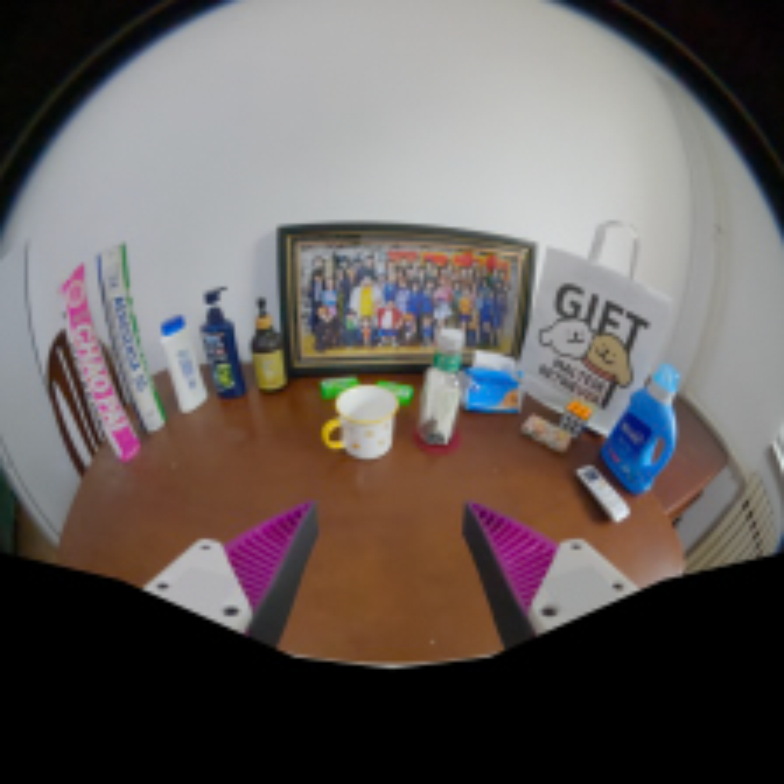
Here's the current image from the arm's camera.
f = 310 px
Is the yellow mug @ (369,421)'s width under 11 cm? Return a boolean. True
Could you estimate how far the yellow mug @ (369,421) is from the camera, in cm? 44.0
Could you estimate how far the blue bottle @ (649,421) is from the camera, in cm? 38.7
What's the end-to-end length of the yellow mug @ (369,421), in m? 0.116
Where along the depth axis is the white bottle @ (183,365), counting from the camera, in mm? 509
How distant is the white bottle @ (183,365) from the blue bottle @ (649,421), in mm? 883
